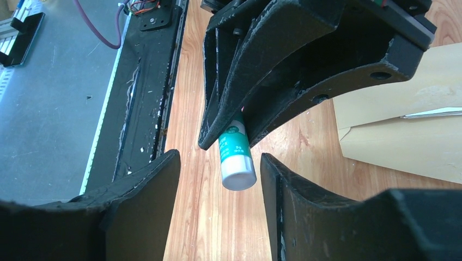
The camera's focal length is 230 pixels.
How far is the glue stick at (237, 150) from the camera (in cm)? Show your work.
Real size ≈ 1.8 cm
Edges: (220, 155), (249, 148)
Size in the image = √((249 − 220)² + (155 − 148)²) = 30 px
Depth = focal length × real size ÷ size in the image = 230 × 1.8 ÷ 30 = 13.8 cm
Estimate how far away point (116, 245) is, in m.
0.07
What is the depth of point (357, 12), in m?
0.08
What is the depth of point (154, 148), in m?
0.37
